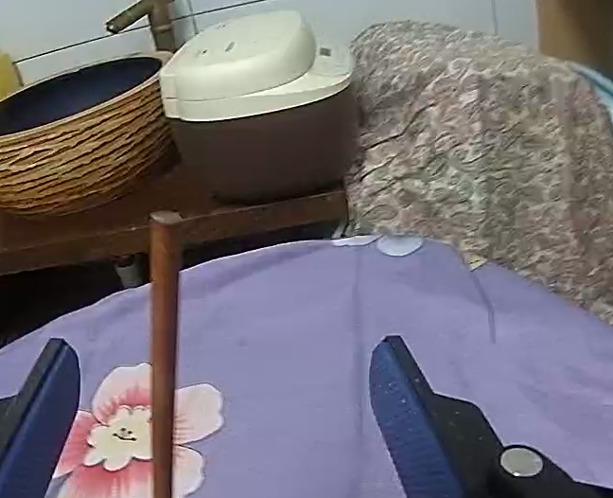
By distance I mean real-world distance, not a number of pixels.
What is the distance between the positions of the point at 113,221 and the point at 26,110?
1.198 feet

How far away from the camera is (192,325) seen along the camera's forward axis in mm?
505

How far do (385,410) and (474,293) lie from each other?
383mm

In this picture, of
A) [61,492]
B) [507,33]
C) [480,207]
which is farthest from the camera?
[507,33]

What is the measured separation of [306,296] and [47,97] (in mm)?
703

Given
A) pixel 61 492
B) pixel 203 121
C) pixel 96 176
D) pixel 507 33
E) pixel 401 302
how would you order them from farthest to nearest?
pixel 507 33, pixel 96 176, pixel 203 121, pixel 401 302, pixel 61 492

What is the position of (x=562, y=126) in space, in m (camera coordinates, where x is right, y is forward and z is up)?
(0.334, 0.688, 0.149)

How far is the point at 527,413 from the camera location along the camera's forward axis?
14.62 inches

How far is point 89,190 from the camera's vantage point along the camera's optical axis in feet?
2.449

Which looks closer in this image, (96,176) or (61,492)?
(61,492)

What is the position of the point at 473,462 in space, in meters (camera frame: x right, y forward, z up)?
(0.027, 0.086, -0.034)

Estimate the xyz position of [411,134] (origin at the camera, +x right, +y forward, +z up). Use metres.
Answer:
(0.135, 0.718, 0.141)

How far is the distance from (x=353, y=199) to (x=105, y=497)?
0.473m

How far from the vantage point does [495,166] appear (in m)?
0.686

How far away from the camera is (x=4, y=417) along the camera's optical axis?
87 millimetres

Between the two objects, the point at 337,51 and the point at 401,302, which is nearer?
the point at 401,302

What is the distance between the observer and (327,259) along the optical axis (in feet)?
1.781

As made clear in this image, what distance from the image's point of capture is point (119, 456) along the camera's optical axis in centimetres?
39.7

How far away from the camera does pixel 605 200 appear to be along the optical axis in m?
0.742

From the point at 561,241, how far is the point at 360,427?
48.2cm

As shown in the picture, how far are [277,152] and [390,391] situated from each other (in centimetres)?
56.0

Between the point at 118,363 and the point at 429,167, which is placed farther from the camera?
the point at 429,167

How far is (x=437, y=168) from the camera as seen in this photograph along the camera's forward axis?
2.263ft
